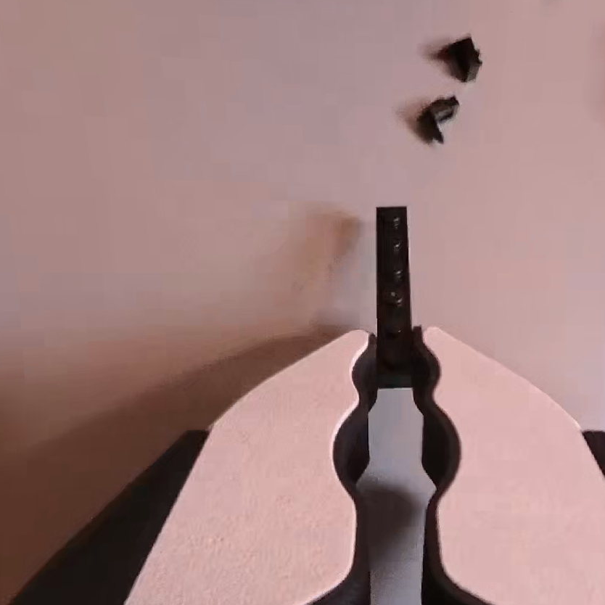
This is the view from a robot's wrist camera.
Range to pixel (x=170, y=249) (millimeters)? 168 mm.
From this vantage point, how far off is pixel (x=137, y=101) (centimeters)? Close to 17.8 cm.
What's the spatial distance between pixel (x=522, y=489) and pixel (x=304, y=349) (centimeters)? That's roughly 8.8 cm.
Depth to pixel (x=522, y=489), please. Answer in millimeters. Pixel (x=522, y=489) sits about 77 mm away.
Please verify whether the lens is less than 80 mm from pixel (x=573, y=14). no
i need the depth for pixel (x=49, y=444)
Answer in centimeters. It's roughly 15.8 cm from the lens.
